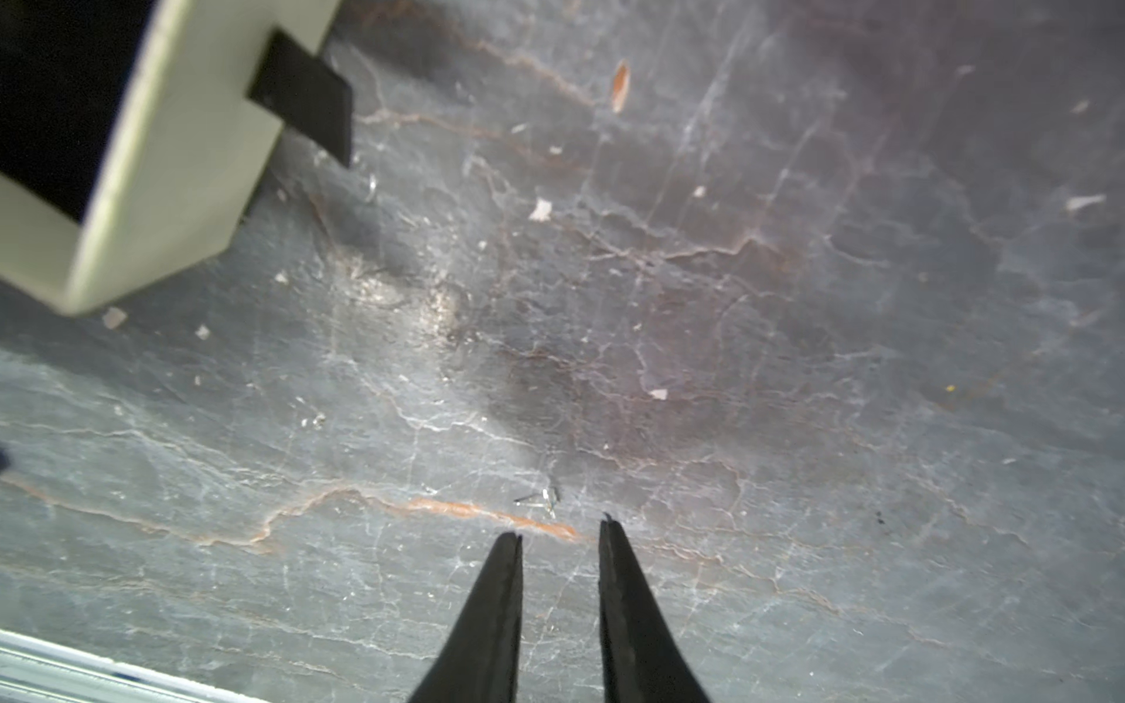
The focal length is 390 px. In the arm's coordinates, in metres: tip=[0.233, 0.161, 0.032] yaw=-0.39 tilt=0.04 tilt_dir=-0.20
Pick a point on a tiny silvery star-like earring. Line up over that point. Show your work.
Tiny silvery star-like earring: at (544, 498)
Spot straight below the gripper: (553, 485)
Gap right in the picture: about -0.003 m
Gap up in the picture: about -0.006 m
Picture right, in the arm's axes = (cos(yaw), sin(yaw)) = (cos(-0.39), sin(-0.39)) = (0.925, -0.380)
Picture up, in the arm's axes = (-sin(yaw), cos(yaw)) = (0.380, 0.925)
Move = gap right * picture right + gap up * picture up = -0.003 * (0.925, -0.380) + (-0.006) * (0.380, 0.925) = (-0.005, -0.004) m
Goal = tip + move = (0.233, 0.161) + (-0.005, -0.004) = (0.228, 0.157) m
Distance to move = sqrt((-0.005)^2 + (-0.004)^2) = 0.006 m
Lined up before the move (within 0.02 m)? 0.006 < 0.02, so yes
